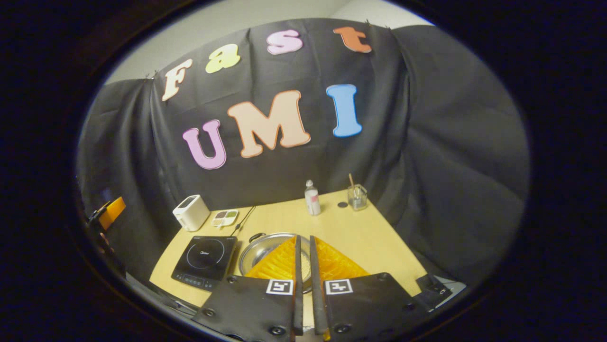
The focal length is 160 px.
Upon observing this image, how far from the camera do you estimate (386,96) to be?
600 millimetres

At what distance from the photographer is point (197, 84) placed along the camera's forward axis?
540mm

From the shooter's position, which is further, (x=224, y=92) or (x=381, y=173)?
(x=381, y=173)

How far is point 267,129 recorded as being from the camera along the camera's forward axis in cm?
68.5

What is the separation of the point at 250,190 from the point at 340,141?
578 millimetres

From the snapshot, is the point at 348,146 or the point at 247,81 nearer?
the point at 247,81

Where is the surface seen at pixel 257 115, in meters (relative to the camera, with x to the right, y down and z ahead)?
(-0.220, -0.317, 0.650)

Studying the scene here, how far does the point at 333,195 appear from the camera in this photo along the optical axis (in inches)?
33.64

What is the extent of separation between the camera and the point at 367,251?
42.3cm

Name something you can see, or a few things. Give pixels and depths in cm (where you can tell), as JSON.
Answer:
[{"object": "pot", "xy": [262, 251]}, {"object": "induction cooktop", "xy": [205, 261], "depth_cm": 38.8}, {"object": "table", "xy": [374, 237], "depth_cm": 48.1}]

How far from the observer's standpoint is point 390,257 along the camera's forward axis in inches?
14.66

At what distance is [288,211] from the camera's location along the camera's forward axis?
777 millimetres

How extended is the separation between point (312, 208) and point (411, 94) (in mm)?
888

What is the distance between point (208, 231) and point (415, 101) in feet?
4.530

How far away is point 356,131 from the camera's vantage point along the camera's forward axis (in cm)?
71.7

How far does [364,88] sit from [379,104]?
0.123 meters

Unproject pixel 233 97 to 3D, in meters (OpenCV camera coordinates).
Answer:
(-0.345, -0.430, 0.603)
